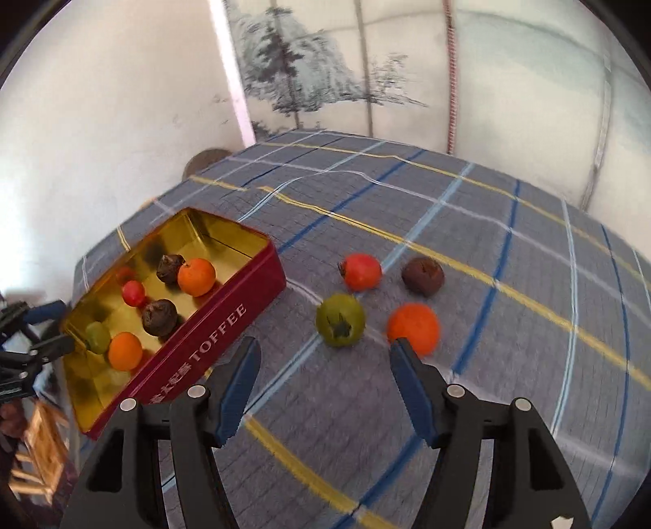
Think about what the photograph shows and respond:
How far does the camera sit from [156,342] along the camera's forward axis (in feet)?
0.671

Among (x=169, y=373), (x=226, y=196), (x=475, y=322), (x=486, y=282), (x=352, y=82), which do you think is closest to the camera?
(x=169, y=373)

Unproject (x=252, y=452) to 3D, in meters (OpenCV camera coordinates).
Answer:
(-0.047, 0.117, 0.132)

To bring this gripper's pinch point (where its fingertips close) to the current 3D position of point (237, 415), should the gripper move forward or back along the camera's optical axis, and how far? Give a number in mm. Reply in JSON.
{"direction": "back", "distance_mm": 57}

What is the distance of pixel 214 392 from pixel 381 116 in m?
1.151

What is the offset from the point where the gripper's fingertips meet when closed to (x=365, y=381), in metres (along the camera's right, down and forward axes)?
(0.027, 0.036, 0.032)

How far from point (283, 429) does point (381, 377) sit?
0.076m

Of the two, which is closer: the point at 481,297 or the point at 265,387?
the point at 265,387

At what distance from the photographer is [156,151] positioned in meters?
1.227

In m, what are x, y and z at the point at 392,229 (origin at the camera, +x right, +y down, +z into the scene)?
(0.077, -0.054, 0.272)

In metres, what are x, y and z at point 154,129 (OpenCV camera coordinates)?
(-1.098, -0.954, 1.133)

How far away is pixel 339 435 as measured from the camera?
0.137 m

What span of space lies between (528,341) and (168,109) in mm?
1917

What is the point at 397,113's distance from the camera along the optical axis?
2.690 ft

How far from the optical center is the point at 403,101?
2.478 feet

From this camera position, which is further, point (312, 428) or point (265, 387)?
point (265, 387)

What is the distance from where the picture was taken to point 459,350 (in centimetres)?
16.4

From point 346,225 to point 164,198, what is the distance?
1.436 ft

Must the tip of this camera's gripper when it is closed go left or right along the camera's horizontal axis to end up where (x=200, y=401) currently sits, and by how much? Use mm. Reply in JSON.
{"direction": "left", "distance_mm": 40}

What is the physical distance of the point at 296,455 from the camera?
0.130 meters

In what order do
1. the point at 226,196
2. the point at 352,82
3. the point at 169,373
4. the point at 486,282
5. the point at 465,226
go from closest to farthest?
the point at 169,373 < the point at 486,282 < the point at 465,226 < the point at 226,196 < the point at 352,82

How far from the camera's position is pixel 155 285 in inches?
10.35

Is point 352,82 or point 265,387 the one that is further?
point 352,82

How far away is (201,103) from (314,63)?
2.869 ft

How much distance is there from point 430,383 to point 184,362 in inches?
6.37

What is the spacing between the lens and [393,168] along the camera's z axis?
390 mm

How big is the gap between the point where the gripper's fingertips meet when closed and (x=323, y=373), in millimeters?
52
